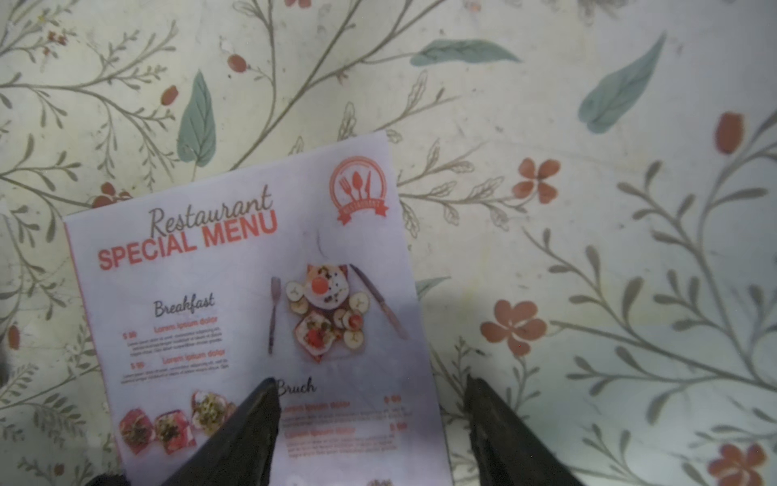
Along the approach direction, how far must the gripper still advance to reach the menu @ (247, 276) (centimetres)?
Still 2.8cm.
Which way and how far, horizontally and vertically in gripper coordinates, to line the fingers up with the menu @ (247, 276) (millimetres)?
Shift 52mm to the left and 27mm up.
